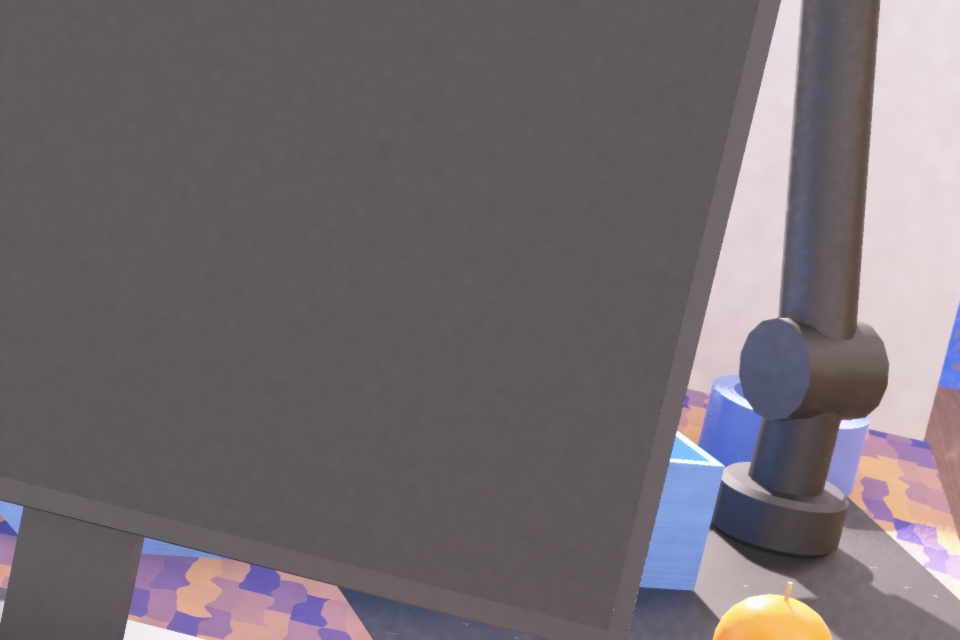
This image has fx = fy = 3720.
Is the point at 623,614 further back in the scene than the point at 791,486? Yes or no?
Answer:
No
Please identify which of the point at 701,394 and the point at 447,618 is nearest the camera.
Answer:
Going with the point at 447,618.
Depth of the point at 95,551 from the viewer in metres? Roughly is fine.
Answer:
Roughly 1.7 m.
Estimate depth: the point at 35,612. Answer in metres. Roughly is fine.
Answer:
Approximately 1.8 m.
